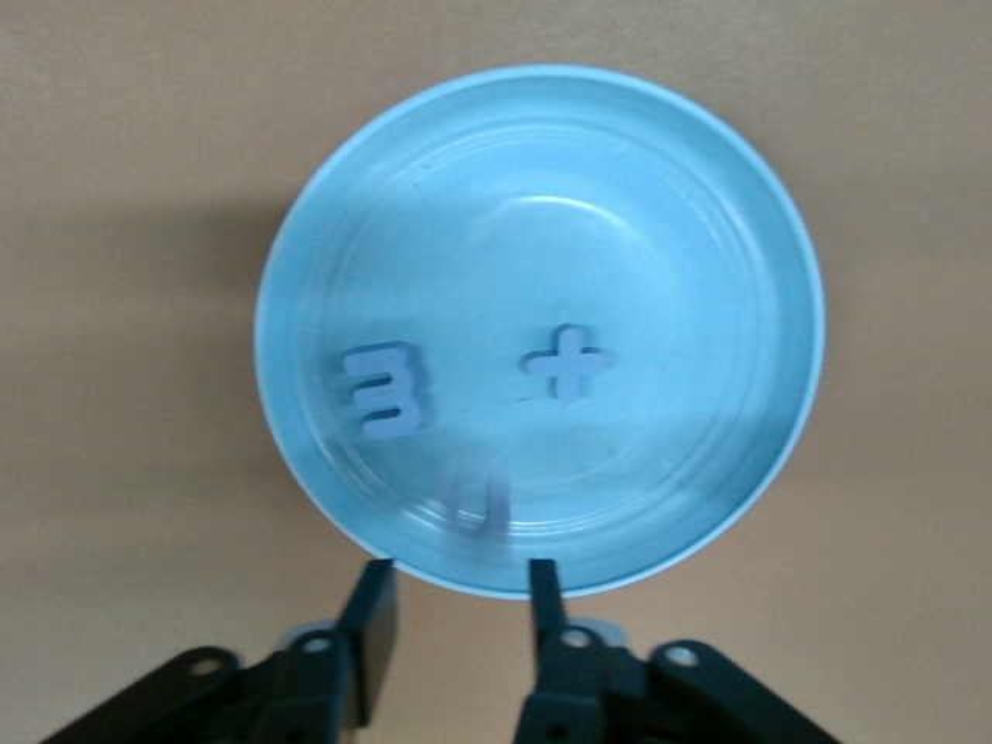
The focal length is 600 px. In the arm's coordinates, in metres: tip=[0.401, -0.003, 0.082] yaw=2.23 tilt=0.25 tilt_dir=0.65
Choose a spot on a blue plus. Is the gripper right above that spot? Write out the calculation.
Blue plus: at (569, 363)
Where the gripper would land: (470, 450)
Offset right in the image ≈ 0.038 m
Offset up in the image ≈ 0.036 m
Image right, in the arm's axes = (cos(yaw), sin(yaw)) = (cos(2.23), sin(2.23)) = (-0.612, 0.790)
Image up, in the arm's axes = (-sin(yaw), cos(yaw)) = (-0.790, -0.612)
Move = offset right × image right + offset up × image up = 0.038 × (-0.612, 0.790) + 0.036 × (-0.790, -0.612) = (-0.052, 0.008) m
Goal = tip + move = (0.401, -0.003) + (-0.052, 0.008) = (0.349, 0.005) m
Length of the move = √((-0.052)² + 0.008²) = 0.053 m
Lined up (within 0.02 m)? 0.053 ≥ 0.02, so no
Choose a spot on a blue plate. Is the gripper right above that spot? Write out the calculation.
Blue plate: at (538, 324)
Where the gripper would land: (470, 450)
Offset right in the image ≈ 0.027 m
Offset up in the image ≈ 0.051 m
Image right, in the arm's axes = (cos(yaw), sin(yaw)) = (cos(2.23), sin(2.23)) = (-0.612, 0.790)
Image up, in the arm's axes = (-sin(yaw), cos(yaw)) = (-0.790, -0.612)
Move = offset right × image right + offset up × image up = 0.027 × (-0.612, 0.790) + 0.051 × (-0.790, -0.612) = (-0.057, -0.010) m
Goal = tip + move = (0.401, -0.003) + (-0.057, -0.010) = (0.344, -0.013) m
Length of the move = √((-0.057)² + (-0.010)²) = 0.058 m
Lined up (within 0.02 m)? 0.058 ≥ 0.02, so no
